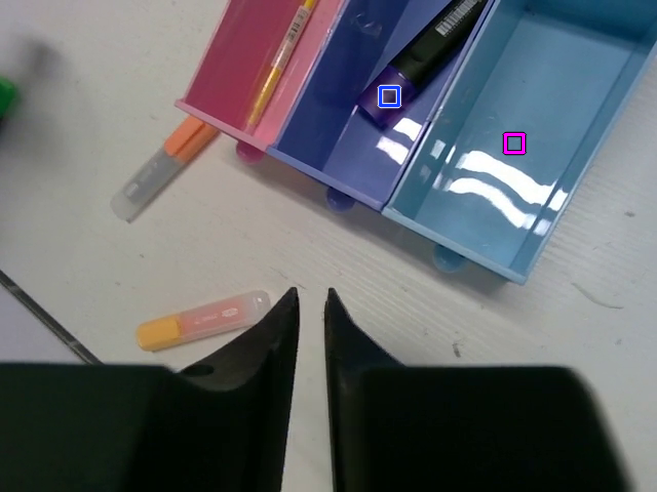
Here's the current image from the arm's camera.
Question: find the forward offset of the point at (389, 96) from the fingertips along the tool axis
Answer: Around 0.16 m forward.

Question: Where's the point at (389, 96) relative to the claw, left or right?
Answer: Right, that's it.

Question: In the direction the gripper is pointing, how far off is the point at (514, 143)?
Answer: 0.13 m along the approach axis.

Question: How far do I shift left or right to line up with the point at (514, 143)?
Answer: 0.12 m right, roughly.

